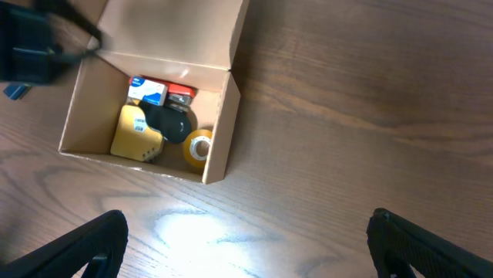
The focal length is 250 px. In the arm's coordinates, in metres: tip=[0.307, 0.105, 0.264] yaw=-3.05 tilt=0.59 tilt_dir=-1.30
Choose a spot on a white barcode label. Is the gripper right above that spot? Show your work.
White barcode label: pixel (139, 120)
Going straight down, the gripper lands at: (267, 190)
Gap right in the picture ~ -0.193 m
Gap up in the picture ~ 0.104 m
Picture right, in the arm's axes = (cos(yaw), sin(yaw)) = (cos(-3.05), sin(-3.05)) = (-0.996, -0.091)
Picture up, in the arm's axes = (-sin(yaw), cos(yaw)) = (0.091, -0.996)
Move = gap right * picture right + gap up * picture up = -0.193 * (-0.996, -0.091) + 0.104 * (0.091, -0.996) = (0.202, -0.086) m
New position = tip + move = (0.307, 0.105) + (0.202, -0.086) = (0.509, 0.019) m
Distance to move = sqrt(0.202**2 + (-0.086)**2) = 0.220 m
Lined up (within 0.02 m)? 0.220 >= 0.02, so no
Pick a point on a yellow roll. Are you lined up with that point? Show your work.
Yellow roll: pixel (201, 135)
Going straight down, the gripper lands at: (267, 190)
Gap right in the picture ~ -0.094 m
Gap up in the picture ~ 0.079 m
Picture right, in the arm's axes = (cos(yaw), sin(yaw)) = (cos(-3.05), sin(-3.05)) = (-0.996, -0.091)
Picture up, in the arm's axes = (-sin(yaw), cos(yaw)) = (0.091, -0.996)
Move = gap right * picture right + gap up * picture up = -0.094 * (-0.996, -0.091) + 0.079 * (0.091, -0.996) = (0.101, -0.070) m
New position = tip + move = (0.307, 0.105) + (0.101, -0.070) = (0.408, 0.035) m
Distance to move = sqrt(0.101**2 + (-0.070)**2) = 0.123 m
Lined up (within 0.02 m)? 0.123 >= 0.02, so no
